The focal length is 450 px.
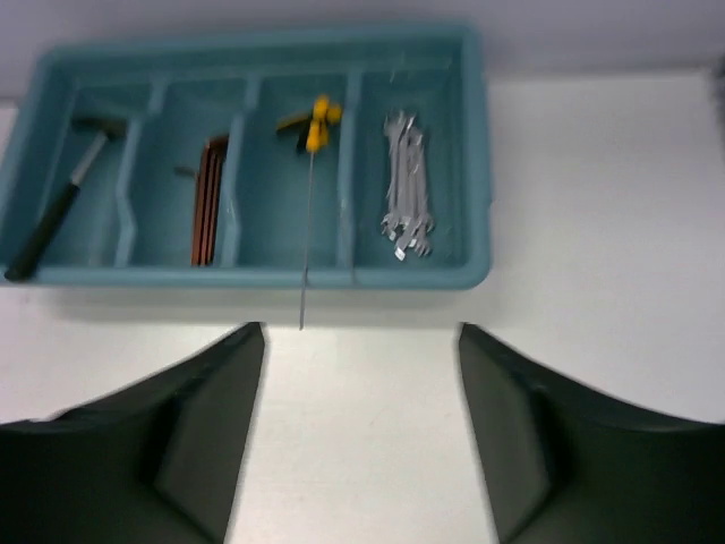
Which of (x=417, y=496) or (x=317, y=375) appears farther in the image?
(x=317, y=375)

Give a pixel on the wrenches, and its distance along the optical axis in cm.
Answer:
[407,188], 50.5 cm

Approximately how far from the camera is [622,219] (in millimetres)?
479

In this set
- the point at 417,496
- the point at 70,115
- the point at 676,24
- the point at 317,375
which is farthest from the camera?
the point at 70,115

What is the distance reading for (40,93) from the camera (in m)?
0.506

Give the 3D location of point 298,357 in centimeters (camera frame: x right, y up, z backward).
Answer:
(-6.3, -9.2, -47.1)

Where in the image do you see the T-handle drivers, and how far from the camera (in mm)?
[317,119], 485 mm

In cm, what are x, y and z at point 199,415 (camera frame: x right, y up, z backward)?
(-3.3, -3.0, -9.1)

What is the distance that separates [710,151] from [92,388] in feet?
2.409

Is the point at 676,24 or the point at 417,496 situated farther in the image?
the point at 676,24

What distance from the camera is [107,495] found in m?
0.061

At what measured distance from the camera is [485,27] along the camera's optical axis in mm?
510

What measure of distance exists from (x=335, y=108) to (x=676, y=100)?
401 millimetres

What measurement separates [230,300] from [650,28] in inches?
22.34

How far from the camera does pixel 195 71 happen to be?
0.538 metres

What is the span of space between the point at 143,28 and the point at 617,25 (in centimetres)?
55.3

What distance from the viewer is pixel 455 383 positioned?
445 mm

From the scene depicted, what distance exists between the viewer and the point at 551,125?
1.726ft

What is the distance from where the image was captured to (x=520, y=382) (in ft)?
0.296
